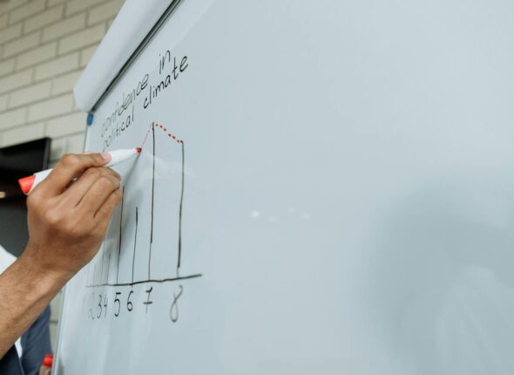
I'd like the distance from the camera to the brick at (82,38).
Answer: 60.6 inches
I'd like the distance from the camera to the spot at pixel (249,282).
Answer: 17.1 inches
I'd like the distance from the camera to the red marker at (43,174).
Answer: 25.6 inches
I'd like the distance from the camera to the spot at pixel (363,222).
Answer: 14.8 inches
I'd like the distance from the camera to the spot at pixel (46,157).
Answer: 56.8 inches
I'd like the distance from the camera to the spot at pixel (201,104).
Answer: 20.5 inches
